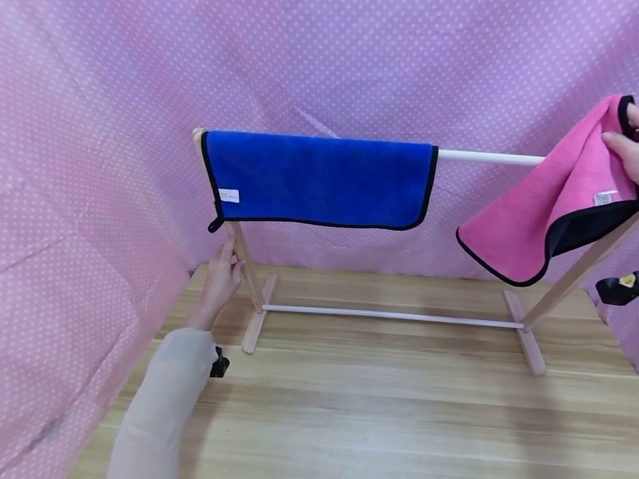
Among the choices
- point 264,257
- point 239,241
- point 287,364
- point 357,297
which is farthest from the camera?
point 264,257

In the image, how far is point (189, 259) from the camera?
810mm

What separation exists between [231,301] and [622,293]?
695 mm

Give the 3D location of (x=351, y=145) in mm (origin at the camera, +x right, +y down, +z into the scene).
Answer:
(40, -127, 376)

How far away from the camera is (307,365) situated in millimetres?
613

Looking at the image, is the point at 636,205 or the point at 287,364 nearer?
the point at 636,205

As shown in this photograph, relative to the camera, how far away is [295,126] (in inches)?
20.28

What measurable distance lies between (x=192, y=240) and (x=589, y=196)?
0.751m

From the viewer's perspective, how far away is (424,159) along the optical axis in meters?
0.365

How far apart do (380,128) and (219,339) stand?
55.8 centimetres

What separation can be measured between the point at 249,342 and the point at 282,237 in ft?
0.854

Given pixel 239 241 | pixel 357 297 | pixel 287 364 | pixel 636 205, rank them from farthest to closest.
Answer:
1. pixel 357 297
2. pixel 287 364
3. pixel 239 241
4. pixel 636 205

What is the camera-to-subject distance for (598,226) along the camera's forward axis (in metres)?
0.351

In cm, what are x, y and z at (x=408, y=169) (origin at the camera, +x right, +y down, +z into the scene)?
(11.2, -9.8, 37.8)

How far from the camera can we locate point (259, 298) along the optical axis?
2.244ft

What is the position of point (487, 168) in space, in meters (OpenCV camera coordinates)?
(0.287, -0.135, 0.500)

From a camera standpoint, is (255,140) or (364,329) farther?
(364,329)

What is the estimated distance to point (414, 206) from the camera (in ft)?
1.335

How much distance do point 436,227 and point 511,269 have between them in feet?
0.707

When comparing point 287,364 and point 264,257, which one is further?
point 264,257

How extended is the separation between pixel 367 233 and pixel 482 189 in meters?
0.260

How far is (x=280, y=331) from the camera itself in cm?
67.5

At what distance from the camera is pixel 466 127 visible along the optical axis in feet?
1.573
